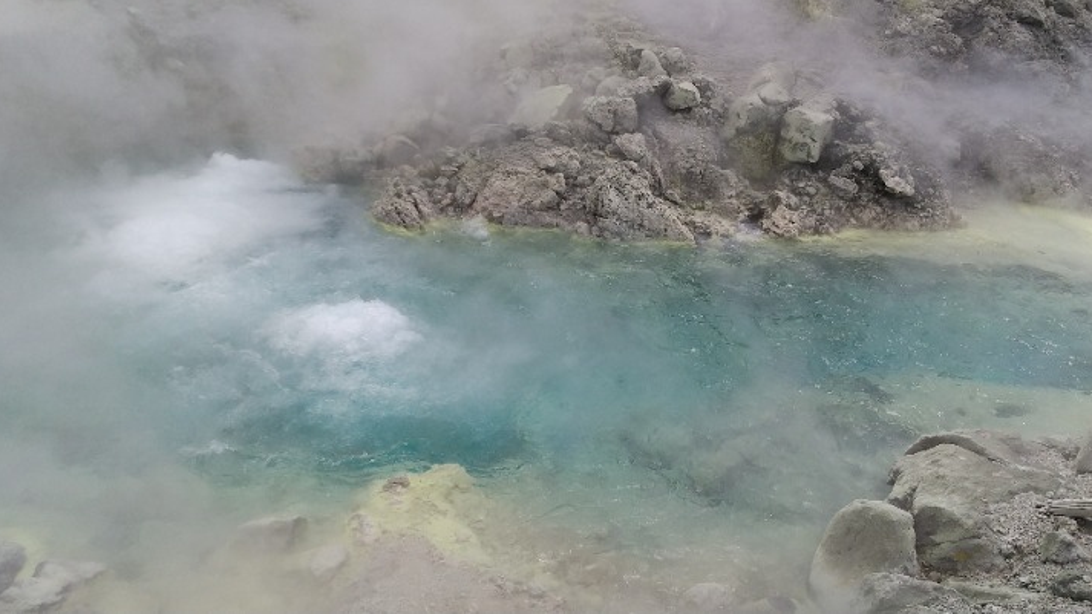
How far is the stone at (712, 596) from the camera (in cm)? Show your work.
Opposite edges: (685, 598), (735, 594)
Actual size ~ 31.2 cm
Size in the image = sqrt((735 - 685)**2 + (598 - 594)**2) = 50 px
Focal length ~ 800 px
Distance from the camera = focal length * actual size / size in the image = 800 * 31.2 / 50 = 499.2 cm
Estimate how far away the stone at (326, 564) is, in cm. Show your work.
Opposite edges: (313, 575), (343, 545)
Actual size ~ 26.9 cm
Size in the image = sqrt((343 - 313)**2 + (575 - 545)**2) = 42 px
Distance from the camera = focal length * actual size / size in the image = 800 * 26.9 / 42 = 512.4 cm
